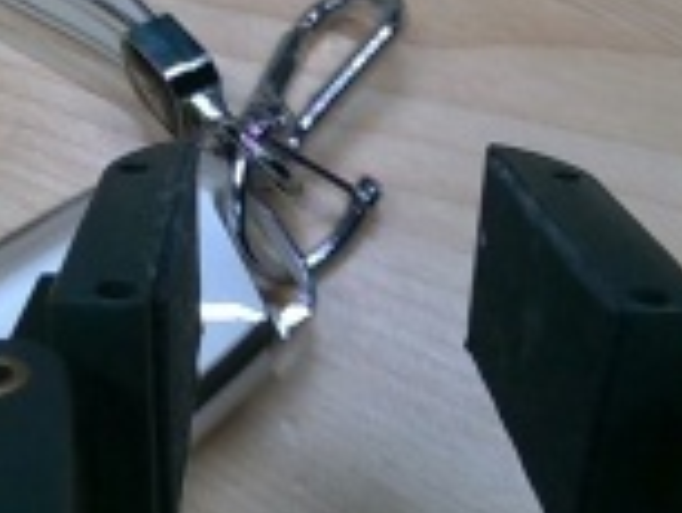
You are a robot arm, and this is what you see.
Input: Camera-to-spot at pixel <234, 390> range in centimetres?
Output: 13.2 cm.
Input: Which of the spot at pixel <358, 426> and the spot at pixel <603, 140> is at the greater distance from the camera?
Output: The spot at pixel <603, 140>.
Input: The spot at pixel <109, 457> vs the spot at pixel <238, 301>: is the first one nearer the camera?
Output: Yes.
